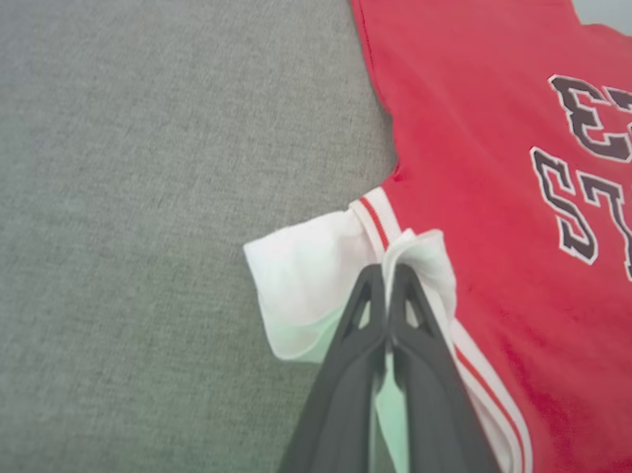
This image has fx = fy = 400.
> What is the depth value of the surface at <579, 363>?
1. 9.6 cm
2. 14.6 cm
2
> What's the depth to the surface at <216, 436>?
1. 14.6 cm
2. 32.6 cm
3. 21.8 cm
1
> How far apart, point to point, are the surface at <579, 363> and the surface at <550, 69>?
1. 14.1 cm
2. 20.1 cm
2
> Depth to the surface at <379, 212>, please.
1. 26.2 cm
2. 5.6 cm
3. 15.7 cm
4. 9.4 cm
3
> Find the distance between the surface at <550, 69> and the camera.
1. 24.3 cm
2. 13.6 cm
1
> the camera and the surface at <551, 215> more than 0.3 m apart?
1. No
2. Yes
1
